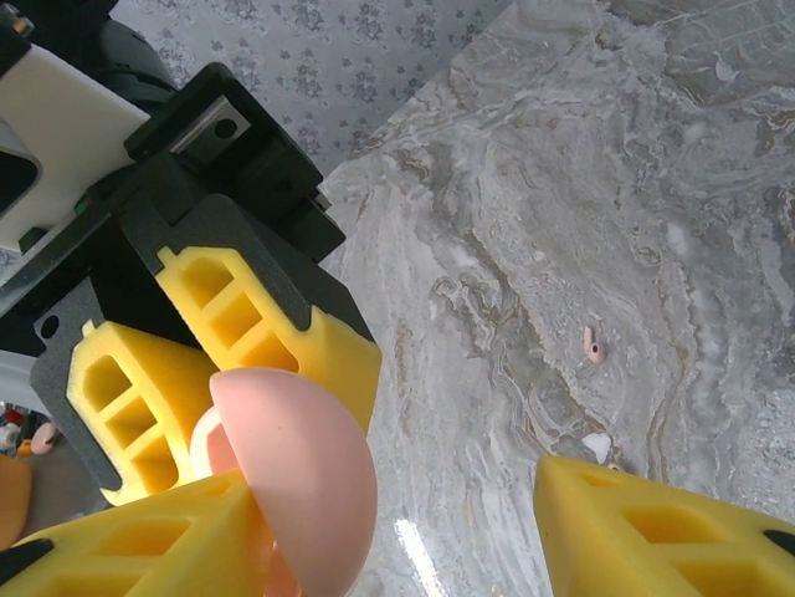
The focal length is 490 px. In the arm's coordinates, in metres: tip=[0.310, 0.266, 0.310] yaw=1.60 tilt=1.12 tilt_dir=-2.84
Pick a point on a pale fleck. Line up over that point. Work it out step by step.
Pale fleck: pixel (599, 444)
Spot straight below the gripper: (404, 482)
Offset right in the image ≈ 0.000 m
Offset up in the image ≈ 0.088 m
Image right, in the arm's axes = (cos(yaw), sin(yaw)) = (cos(1.60), sin(1.60)) = (-0.029, 1.000)
Image up, in the arm's axes = (-sin(yaw), cos(yaw)) = (-1.000, -0.029)
Move = offset right × image right + offset up × image up = 0.000 × (-0.029, 1.000) + 0.088 × (-1.000, -0.029) = (-0.088, -0.003) m
Target = tip + move = (0.310, 0.266) + (-0.088, -0.003) = (0.222, 0.263) m
Length of the move = √((-0.088)² + (-0.003)²) = 0.088 m
Lined up to begin with (within 0.02 m)? 0.088 ≥ 0.02, so no
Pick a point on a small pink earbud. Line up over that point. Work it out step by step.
Small pink earbud: pixel (591, 343)
Spot straight below the gripper: (404, 482)
Offset right in the image ≈ 0.014 m
Offset up in the image ≈ 0.163 m
Image right, in the arm's axes = (cos(yaw), sin(yaw)) = (cos(1.60), sin(1.60)) = (-0.029, 1.000)
Image up, in the arm's axes = (-sin(yaw), cos(yaw)) = (-1.000, -0.029)
Move = offset right × image right + offset up × image up = 0.014 × (-0.029, 1.000) + 0.163 × (-1.000, -0.029) = (-0.163, 0.009) m
Target = tip + move = (0.310, 0.266) + (-0.163, 0.009) = (0.147, 0.275) m
Length of the move = √((-0.163)² + 0.009²) = 0.163 m
Lined up to begin with (within 0.02 m)? 0.163 ≥ 0.02, so no
